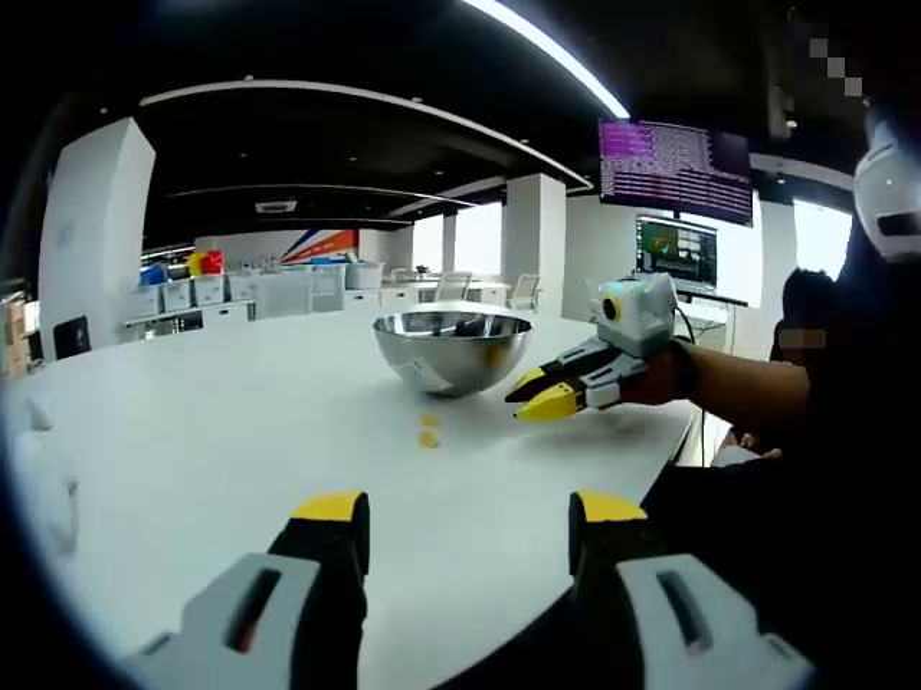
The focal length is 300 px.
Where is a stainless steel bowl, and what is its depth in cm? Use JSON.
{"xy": [451, 348], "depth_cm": 30.1}
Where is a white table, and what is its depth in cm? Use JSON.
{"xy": [216, 431], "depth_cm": 23.6}
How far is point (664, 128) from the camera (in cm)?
70.1
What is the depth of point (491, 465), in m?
0.243
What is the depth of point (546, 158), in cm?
358.9
